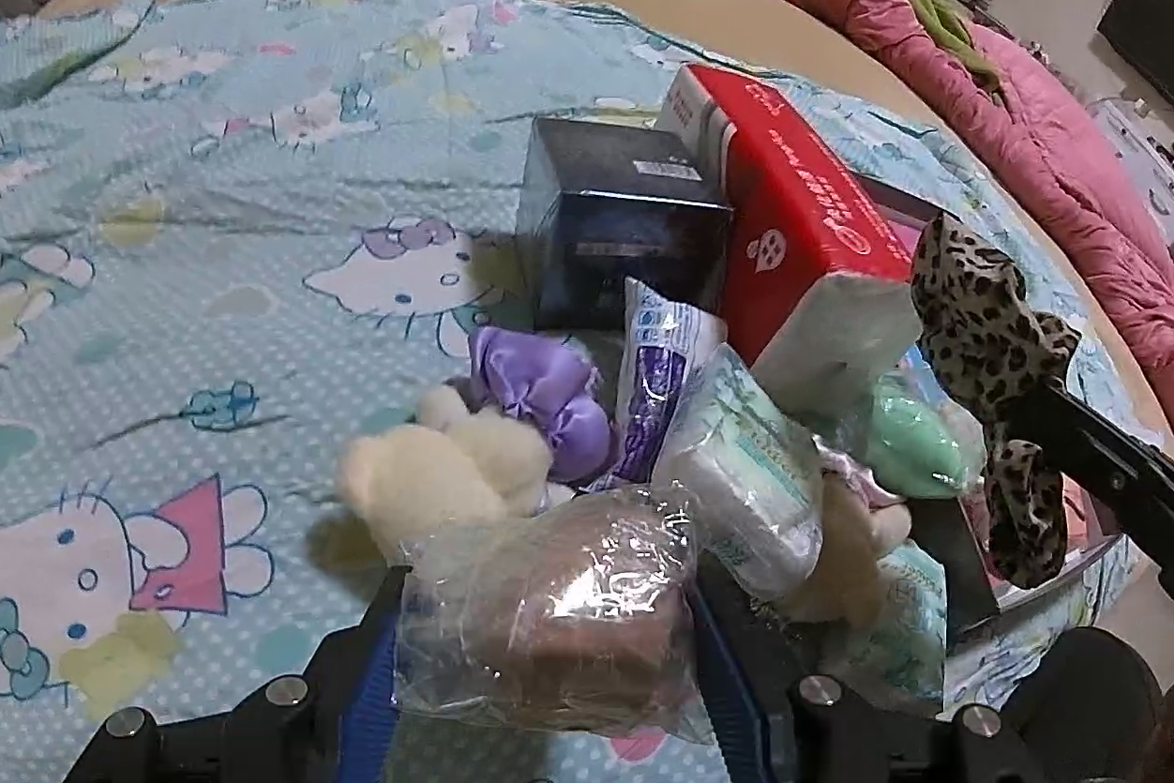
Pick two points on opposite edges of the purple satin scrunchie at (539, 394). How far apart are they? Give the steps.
Actual span ≈ 6.5 cm
Edge pixels: (476, 327), (611, 456)
Span in pixels = √((611 - 476)² + (456 - 327)²) = 187 px
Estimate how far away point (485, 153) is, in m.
0.311
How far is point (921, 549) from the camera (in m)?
0.206
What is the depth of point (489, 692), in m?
0.097
